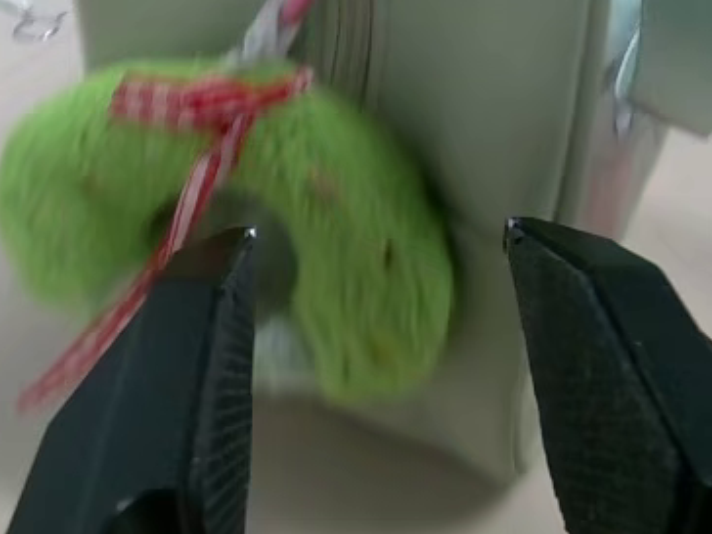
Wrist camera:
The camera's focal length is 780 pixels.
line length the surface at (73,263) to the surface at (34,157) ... 19 millimeters
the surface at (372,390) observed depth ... 125 millimeters
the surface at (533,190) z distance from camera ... 120 millimeters
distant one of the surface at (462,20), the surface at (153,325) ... the surface at (462,20)
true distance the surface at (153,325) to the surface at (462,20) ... 64 millimeters
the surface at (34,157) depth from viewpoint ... 125 millimeters
